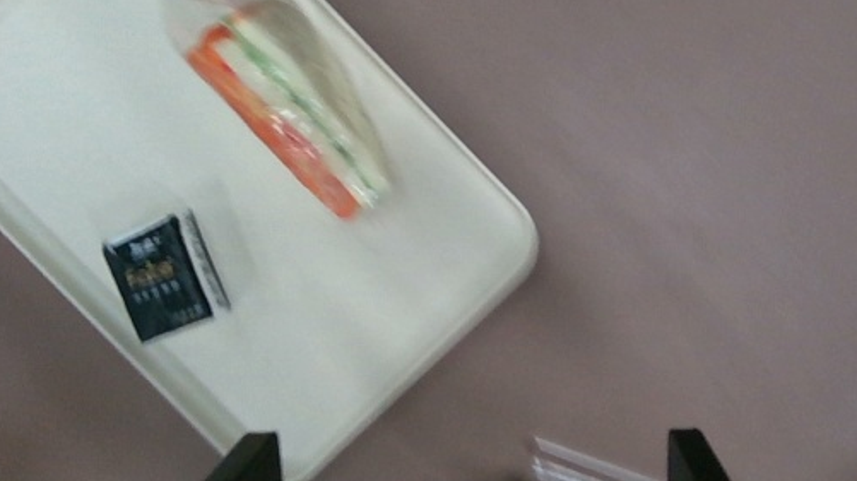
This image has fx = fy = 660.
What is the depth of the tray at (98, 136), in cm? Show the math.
Real size ≈ 27.1 cm
Edge pixels: (70, 300), (351, 30)
Size in pixels = √((351 − 70)² + (300 − 30)²) = 390 px
Distance = focal length × real size / size in pixels = 660 × 27.1 / 390 = 45.9 cm
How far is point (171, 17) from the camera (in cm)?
43.6
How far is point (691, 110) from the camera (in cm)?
43.0
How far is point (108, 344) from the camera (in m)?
0.456
